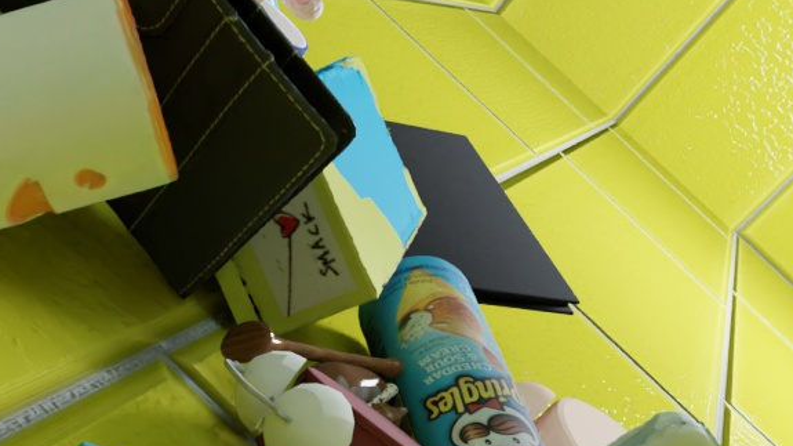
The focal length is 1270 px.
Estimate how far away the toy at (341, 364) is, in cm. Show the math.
Endpoints: (222, 338), (404, 407)
Physical size ≈ 9.6 cm
Apparent size = √((404 − 222)² + (407 − 338)²) = 195 px
Depth = focal length × physical size ÷ apparent size = 1270 × 9.6 ÷ 195 = 62.5 cm
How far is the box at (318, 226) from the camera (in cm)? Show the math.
Endpoints: (362, 64), (236, 322)
Physical size ≈ 16.6 cm
Apparent size = √((362 − 236)² + (322 − 64)²) = 287 px
Depth = focal length × physical size ÷ apparent size = 1270 × 16.6 ÷ 287 = 73.5 cm
